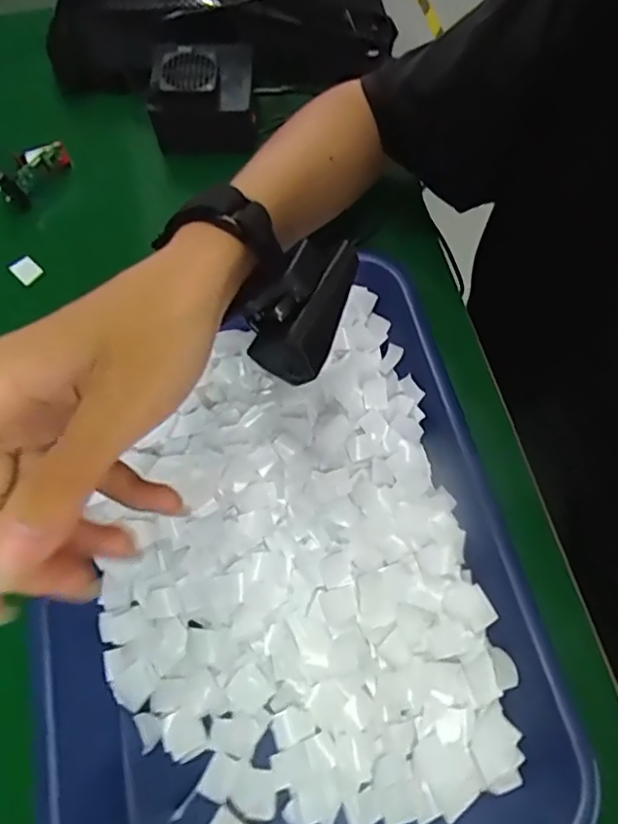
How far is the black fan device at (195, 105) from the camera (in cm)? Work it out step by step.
Endpoints: (146, 99), (252, 99)
True size ≈ 8.2 cm
Apparent size = 252 - 146 = 106 px
Focal length ≈ 570 px
Depth = focal length × true size / apparent size = 570 × 8.2 / 106 = 44.1 cm
